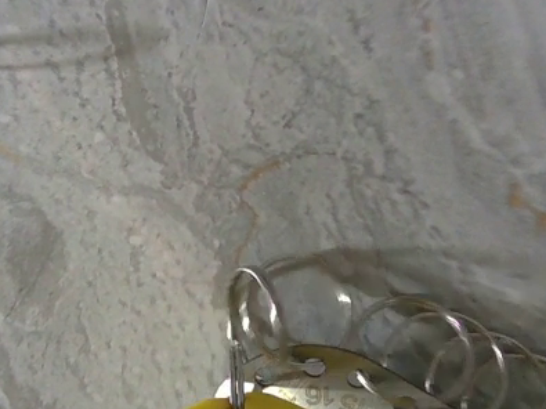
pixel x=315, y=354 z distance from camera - 11.2 centimeters
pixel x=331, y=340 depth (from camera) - 11.4 centimeters
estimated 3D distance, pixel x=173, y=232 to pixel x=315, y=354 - 3.9 centimeters
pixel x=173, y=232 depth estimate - 11.3 centimeters
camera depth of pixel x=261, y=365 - 11.3 centimeters
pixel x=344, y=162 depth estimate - 10.7 centimeters
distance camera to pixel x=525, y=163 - 10.5 centimeters
